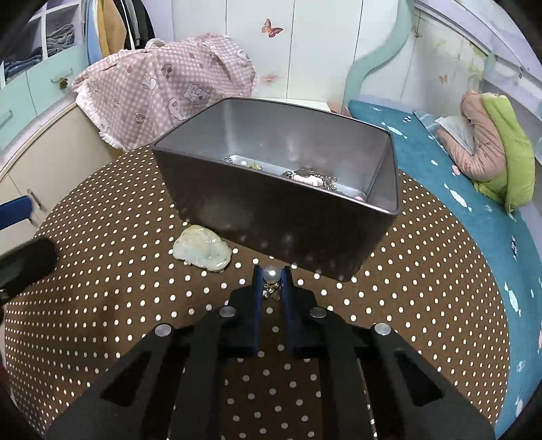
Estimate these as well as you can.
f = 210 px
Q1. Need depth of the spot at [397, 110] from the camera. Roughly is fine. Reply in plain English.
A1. Seen from the camera, the spot at [397, 110] lies at a depth of 111 centimeters.

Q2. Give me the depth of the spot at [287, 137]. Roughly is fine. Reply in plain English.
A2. The z-distance from the camera to the spot at [287, 137] is 17 centimeters.

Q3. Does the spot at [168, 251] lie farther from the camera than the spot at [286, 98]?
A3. No

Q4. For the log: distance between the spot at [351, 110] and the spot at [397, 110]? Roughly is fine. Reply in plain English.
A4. The spot at [397, 110] lies at a distance from the spot at [351, 110] of about 41 centimeters.

